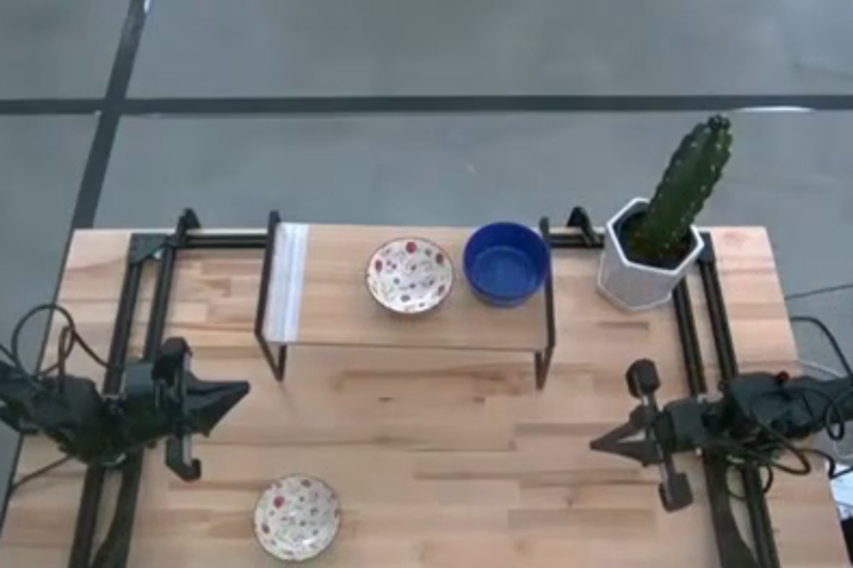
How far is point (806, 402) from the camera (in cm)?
84.4
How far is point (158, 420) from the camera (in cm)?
80.7
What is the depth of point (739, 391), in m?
0.78
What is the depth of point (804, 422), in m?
0.83
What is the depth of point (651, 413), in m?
0.86
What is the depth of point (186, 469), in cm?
78.3
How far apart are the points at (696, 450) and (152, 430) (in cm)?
63.9
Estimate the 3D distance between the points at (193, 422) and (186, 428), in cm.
1.4
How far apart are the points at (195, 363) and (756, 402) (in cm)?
69.1
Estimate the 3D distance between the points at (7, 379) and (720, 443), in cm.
89.1
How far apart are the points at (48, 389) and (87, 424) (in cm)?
5.9
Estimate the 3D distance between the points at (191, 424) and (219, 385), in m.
0.06
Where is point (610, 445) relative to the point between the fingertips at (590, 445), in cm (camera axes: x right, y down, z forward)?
2.1, -0.2, -1.1
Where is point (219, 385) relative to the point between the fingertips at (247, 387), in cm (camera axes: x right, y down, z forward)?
-3.4, -0.3, -0.2
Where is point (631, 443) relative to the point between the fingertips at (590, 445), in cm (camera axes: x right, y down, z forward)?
4.7, -0.5, -1.7
